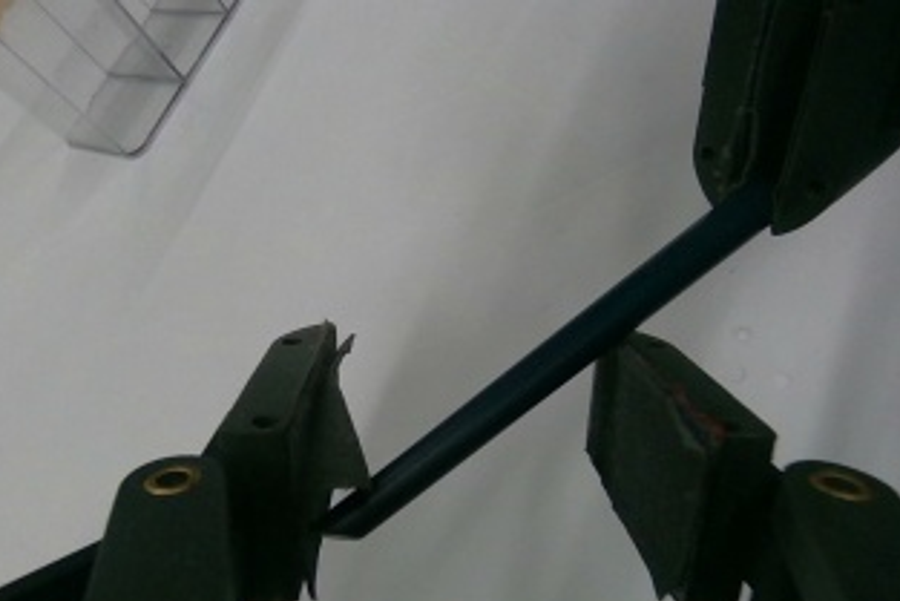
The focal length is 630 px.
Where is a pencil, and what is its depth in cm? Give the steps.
Location: (544, 366)
Endpoints: (333, 537), (767, 195)
Apparent size = sqrt((767 - 333)^2 + (537 - 195)^2) = 553 px
Physical size ≈ 8.2 cm
Depth = focal length * physical size / apparent size = 630 * 8.2 / 553 = 9.3 cm
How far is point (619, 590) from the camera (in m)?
0.177
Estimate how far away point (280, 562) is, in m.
0.080
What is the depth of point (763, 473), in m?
0.071
